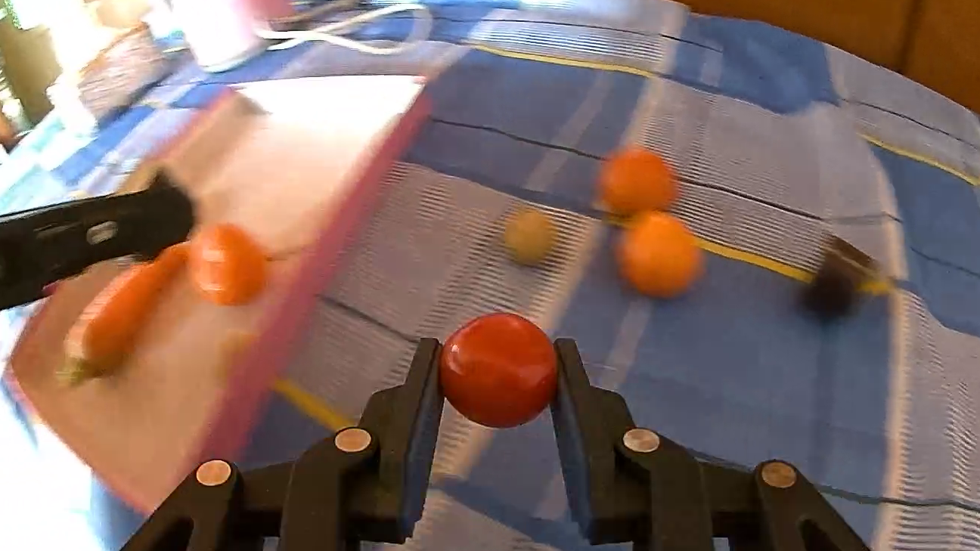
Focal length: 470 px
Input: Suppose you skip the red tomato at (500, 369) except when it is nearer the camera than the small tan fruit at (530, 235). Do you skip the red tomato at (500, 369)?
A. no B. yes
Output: A
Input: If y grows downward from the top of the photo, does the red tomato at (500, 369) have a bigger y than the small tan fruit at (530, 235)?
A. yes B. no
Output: A
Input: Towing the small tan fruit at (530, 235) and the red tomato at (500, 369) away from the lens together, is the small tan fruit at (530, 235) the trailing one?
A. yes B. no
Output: B
